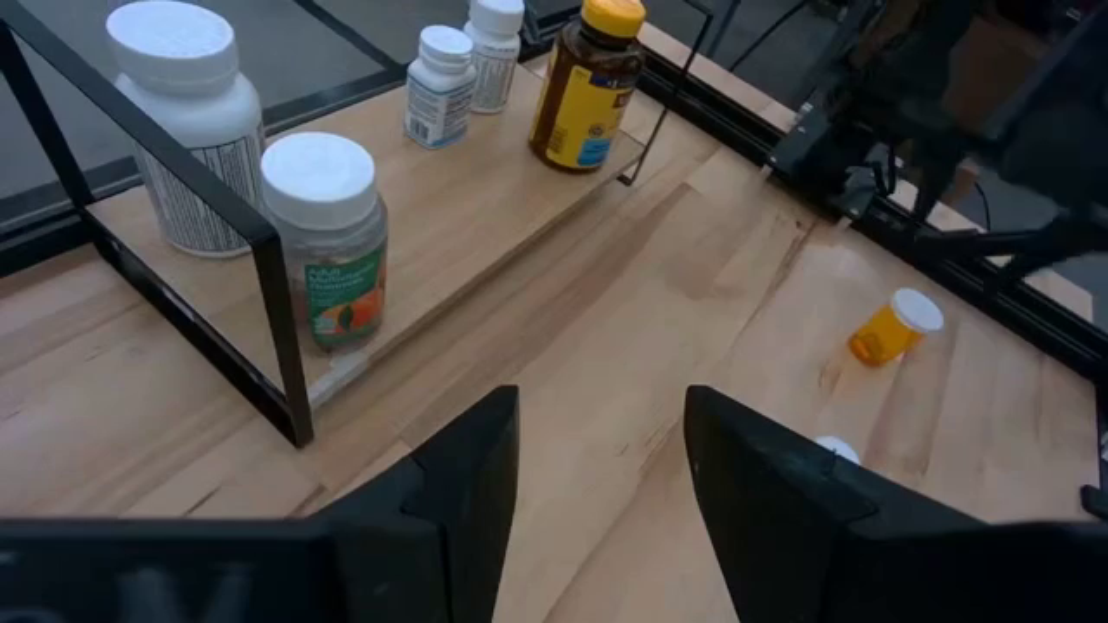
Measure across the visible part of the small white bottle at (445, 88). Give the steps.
True span ≈ 4.8 cm
Opposite edges: (407, 84), (471, 91)
Span in the image = sqrt((471 - 407)^2 + (91 - 84)^2) = 64 px
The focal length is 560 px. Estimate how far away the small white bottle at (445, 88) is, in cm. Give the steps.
Distance from the camera = focal length * true span / span in the image = 560 * 4.8 / 64 = 42.0 cm
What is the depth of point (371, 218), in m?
0.274
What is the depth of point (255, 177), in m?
0.320
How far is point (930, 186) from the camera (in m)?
0.401
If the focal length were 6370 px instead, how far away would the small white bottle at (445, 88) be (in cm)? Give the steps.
Distance from the camera = focal length * true span / span in the image = 6370 * 4.8 / 64 = 477.8 cm
